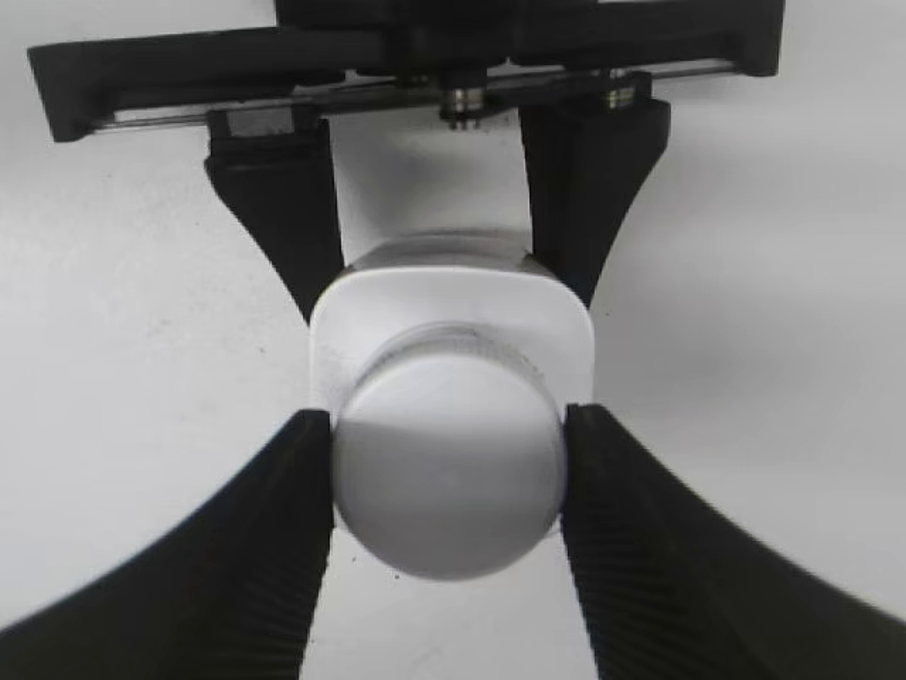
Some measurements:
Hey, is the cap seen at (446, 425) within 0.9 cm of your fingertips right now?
No

